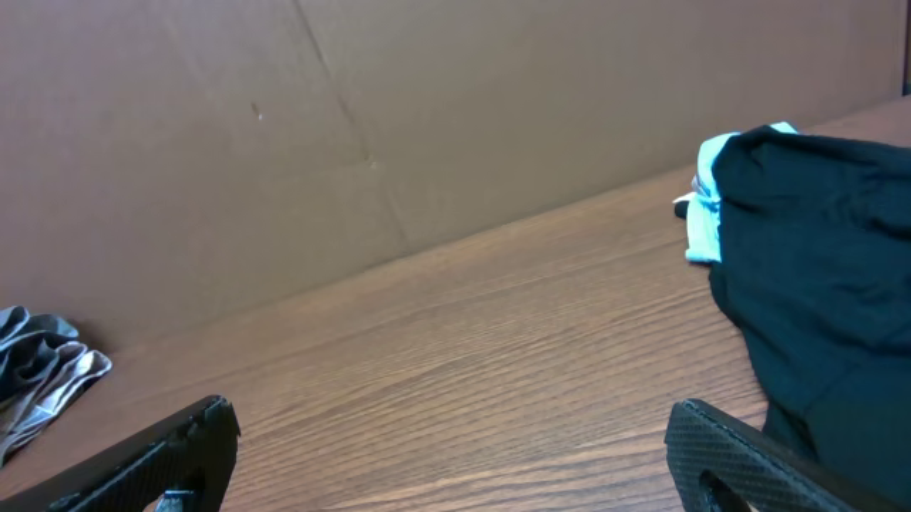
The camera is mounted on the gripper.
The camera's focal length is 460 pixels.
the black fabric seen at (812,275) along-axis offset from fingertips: 20.7 centimetres
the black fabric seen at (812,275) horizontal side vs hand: Right
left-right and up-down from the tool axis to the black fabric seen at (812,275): Right 24.4 centimetres / down 7.1 centimetres
